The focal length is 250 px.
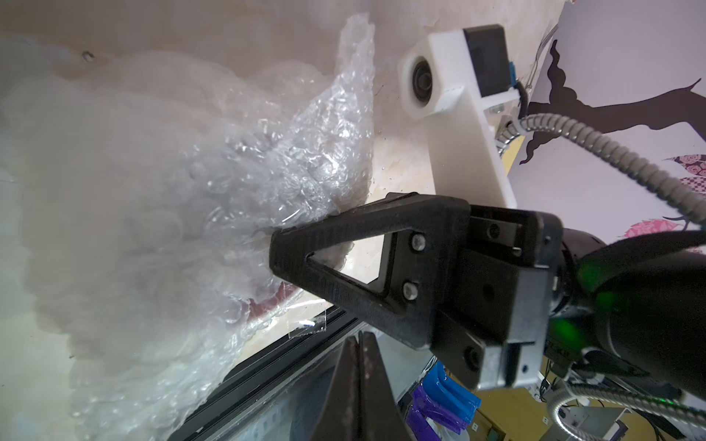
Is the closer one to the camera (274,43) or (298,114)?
(298,114)

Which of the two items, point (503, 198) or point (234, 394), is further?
point (234, 394)

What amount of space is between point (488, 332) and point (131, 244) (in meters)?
0.124

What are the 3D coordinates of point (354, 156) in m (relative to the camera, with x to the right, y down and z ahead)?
(0.000, -0.022, 0.103)

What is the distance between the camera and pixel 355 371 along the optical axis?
0.241 ft

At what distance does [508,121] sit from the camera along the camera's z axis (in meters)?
0.134

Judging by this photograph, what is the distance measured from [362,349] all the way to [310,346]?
250 millimetres

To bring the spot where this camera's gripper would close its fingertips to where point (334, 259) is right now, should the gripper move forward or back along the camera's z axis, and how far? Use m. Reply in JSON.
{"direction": "forward", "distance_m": 0.026}

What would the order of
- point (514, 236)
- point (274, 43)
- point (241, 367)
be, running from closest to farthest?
point (514, 236) → point (274, 43) → point (241, 367)

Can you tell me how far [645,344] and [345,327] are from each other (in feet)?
0.938

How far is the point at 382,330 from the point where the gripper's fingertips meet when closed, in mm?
19

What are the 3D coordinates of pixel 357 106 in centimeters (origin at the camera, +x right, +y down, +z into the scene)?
(0.1, -3.8, 9.3)

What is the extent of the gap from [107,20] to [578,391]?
32.9cm

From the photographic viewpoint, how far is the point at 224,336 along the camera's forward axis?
93 mm

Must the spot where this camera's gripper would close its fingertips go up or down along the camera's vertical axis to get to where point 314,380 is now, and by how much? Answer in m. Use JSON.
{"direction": "down", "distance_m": 0.156}

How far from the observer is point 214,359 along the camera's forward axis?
9.3 cm

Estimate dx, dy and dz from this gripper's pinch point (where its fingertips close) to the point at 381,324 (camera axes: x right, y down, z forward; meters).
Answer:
(0.012, -0.004, 0.014)

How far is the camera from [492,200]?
0.395ft

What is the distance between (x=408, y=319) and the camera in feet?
0.359

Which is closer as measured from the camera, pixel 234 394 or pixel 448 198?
pixel 448 198

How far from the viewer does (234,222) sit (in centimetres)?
8.6

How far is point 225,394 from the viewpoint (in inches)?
9.09

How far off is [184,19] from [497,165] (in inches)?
6.41

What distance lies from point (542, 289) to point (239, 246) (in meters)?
0.113

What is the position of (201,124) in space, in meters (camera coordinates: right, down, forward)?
(-0.043, -0.023, 0.070)

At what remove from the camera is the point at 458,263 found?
0.367 ft

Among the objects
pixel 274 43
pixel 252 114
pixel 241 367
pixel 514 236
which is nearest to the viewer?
pixel 252 114
